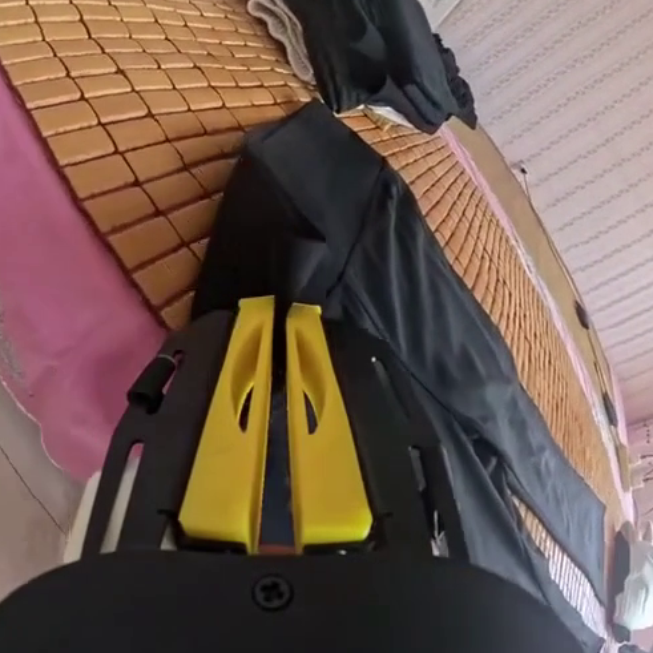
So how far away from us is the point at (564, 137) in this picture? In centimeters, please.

Estimated at 158.4 cm.

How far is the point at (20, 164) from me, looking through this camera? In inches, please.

About 6.1 in.

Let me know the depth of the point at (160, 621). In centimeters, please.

Somewhere near 4.2 cm.

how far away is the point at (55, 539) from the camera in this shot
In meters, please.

Estimated at 0.469 m.

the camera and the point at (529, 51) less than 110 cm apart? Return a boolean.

false

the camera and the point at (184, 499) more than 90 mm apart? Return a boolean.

false

